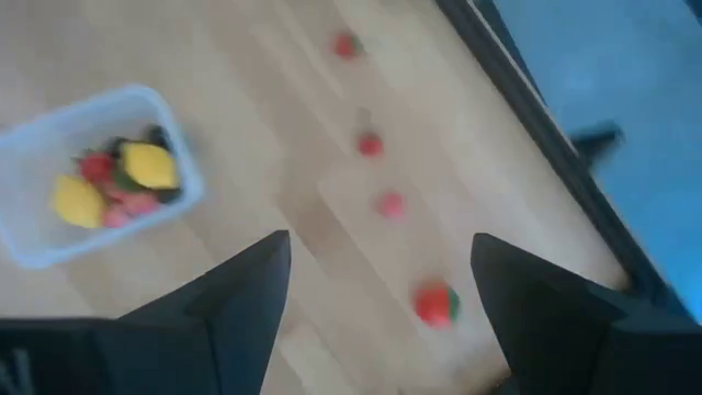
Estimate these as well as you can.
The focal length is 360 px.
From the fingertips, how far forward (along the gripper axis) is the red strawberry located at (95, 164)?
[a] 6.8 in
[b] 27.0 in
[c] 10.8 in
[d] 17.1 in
c
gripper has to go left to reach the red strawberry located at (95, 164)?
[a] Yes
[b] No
a
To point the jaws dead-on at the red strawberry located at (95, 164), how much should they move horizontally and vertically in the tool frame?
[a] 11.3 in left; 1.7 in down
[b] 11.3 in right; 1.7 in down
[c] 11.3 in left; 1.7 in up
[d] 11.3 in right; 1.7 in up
a
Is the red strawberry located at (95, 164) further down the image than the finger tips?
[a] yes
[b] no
b
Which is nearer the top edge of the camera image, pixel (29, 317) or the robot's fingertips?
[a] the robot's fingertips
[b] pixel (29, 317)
a
